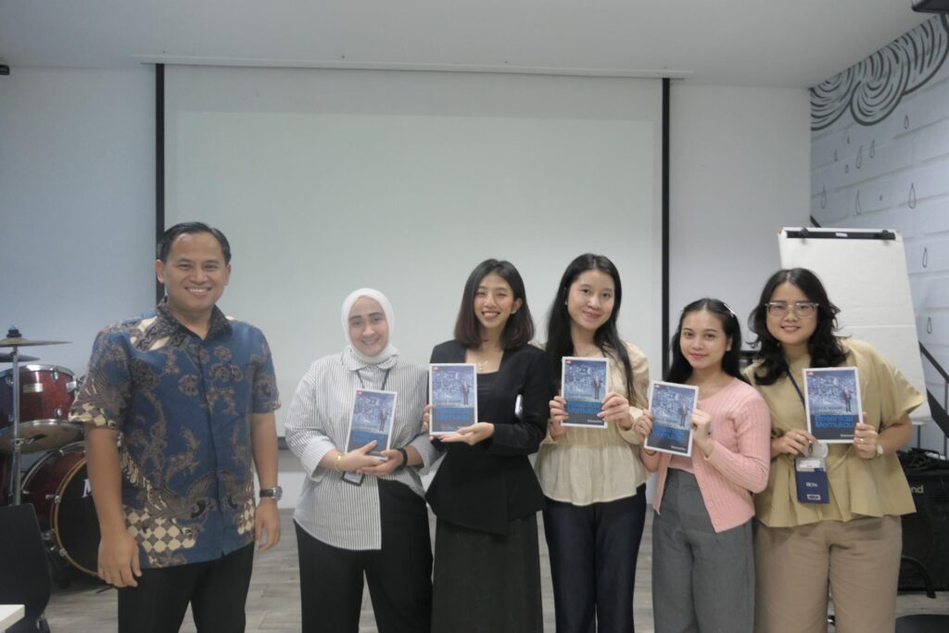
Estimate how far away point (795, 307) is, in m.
1.866
